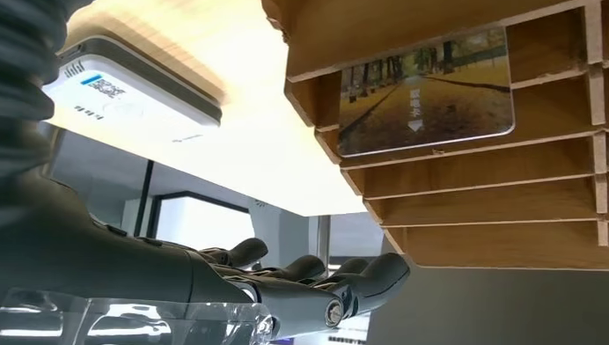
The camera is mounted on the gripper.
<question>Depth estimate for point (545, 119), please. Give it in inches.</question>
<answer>5.7 in, roughly.</answer>
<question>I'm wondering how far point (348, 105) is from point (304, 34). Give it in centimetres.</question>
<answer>I'd say 4.2 cm.</answer>
